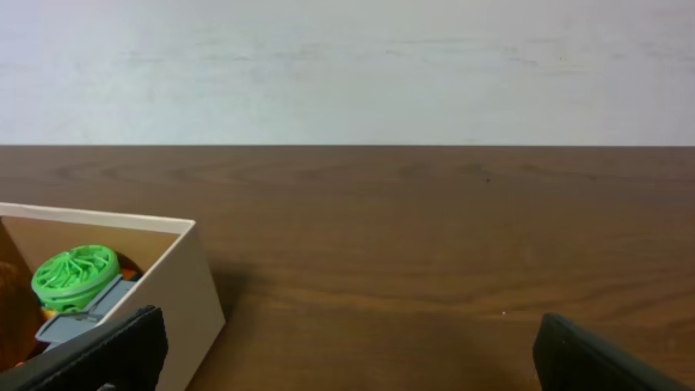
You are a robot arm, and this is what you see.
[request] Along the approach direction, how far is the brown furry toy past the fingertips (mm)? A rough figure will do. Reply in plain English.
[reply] To be level with the brown furry toy, the gripper must still advance 118 mm.
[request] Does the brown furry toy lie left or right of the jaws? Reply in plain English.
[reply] The side of the gripper that the brown furry toy is on is the left.
